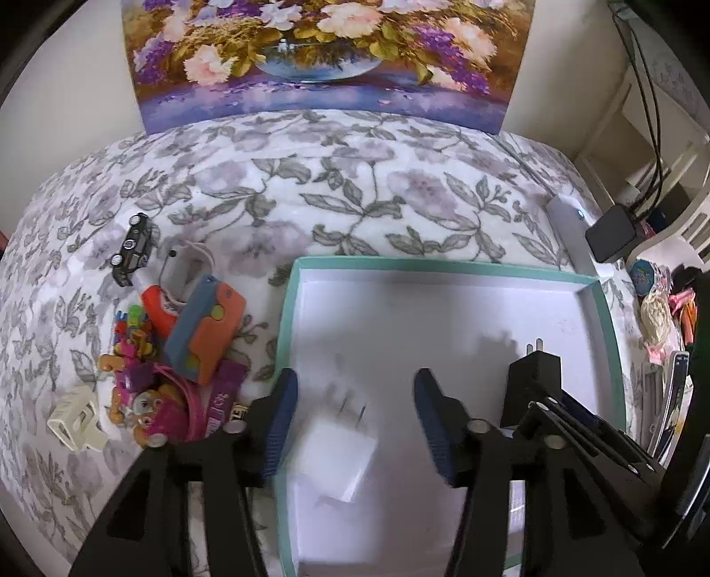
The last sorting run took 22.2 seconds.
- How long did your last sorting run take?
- 22.2 seconds
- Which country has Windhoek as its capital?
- Namibia
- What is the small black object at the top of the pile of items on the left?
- A toy car
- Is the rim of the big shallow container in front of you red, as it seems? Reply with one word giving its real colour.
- Teal
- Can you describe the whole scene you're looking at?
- A shallow white tray with a coloured rim sits on a floral fabric, with a white plug and a black plug in it. A pile of small colourful toys and other items lies to its left, and cables and assorted items are on the right. A painting of flowers in a bowl is at the back, and black gripper parts are in the foreground.
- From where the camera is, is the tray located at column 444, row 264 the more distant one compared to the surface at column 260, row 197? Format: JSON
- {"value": false}
